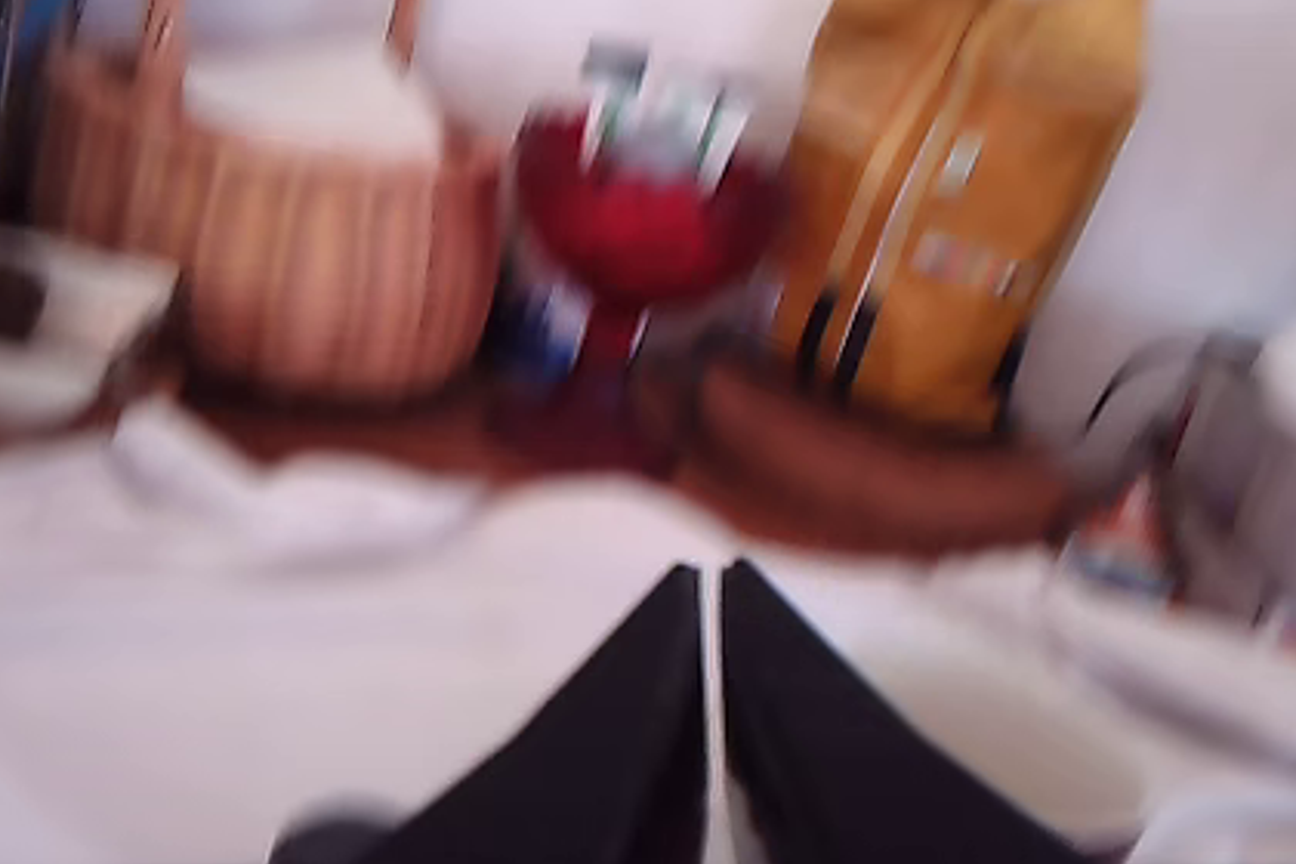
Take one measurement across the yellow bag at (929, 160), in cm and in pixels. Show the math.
Physical span ≈ 14.0 cm
Opposite edges: (803, 118), (1087, 213)
Span in the image = √((1087 - 803)² + (213 - 118)²) = 299 px
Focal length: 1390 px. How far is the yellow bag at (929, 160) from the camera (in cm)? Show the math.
Distance from the camera = focal length · physical span / span in the image = 1390 · 14.0 / 299 = 65.1 cm
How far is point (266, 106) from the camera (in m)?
0.59
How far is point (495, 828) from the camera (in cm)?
8.4
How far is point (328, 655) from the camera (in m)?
0.43
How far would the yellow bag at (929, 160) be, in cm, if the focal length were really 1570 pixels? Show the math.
Distance from the camera = focal length · physical span / span in the image = 1570 · 14.0 / 299 = 73.5 cm
